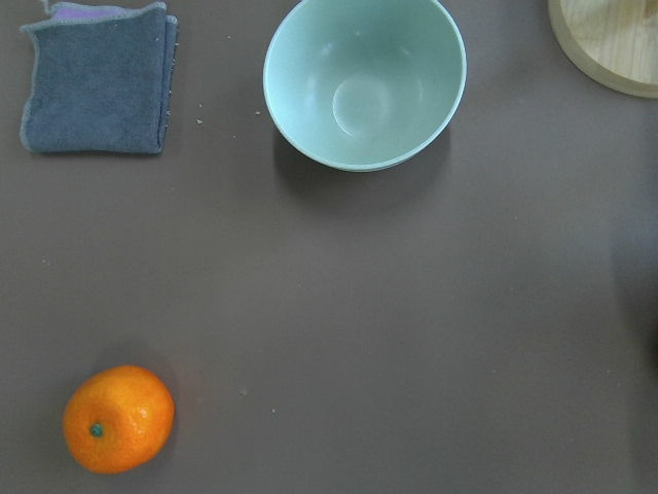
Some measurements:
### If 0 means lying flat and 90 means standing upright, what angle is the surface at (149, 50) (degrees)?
4

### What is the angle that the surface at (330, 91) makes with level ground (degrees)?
20

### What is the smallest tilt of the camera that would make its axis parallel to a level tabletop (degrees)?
79

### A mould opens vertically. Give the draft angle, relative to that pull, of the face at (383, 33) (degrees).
44

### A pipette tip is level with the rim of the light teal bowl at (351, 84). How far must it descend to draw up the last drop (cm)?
4.8

